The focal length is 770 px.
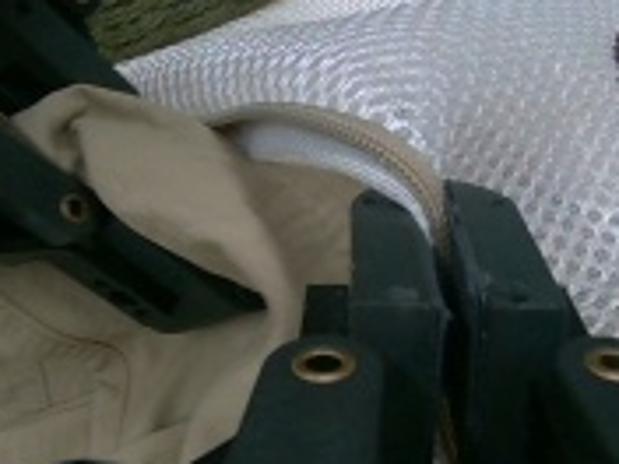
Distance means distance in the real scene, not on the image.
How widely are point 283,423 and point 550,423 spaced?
0.086 ft

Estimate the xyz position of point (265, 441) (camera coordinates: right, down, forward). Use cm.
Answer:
(-0.3, 1.7, 6.4)

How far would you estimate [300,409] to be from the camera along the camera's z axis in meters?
0.067

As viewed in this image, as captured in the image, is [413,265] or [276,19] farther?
[276,19]

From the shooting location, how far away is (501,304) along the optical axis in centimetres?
7.7

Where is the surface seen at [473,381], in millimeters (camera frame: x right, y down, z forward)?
(17, 15, 79)

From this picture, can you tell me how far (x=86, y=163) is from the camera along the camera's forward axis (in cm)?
13.0

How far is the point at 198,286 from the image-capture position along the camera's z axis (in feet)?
0.450

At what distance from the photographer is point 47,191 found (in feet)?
0.393

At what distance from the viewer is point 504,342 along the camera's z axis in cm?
7.8

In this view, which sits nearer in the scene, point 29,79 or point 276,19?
point 29,79

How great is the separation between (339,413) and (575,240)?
0.395 ft

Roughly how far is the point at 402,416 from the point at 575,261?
105 mm

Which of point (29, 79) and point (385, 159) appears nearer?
point (385, 159)

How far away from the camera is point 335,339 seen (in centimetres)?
7.7

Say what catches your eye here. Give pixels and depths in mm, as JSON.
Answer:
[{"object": "garment", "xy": [145, 212], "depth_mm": 126}]

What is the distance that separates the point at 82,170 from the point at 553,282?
0.085 metres

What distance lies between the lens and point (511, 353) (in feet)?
0.255
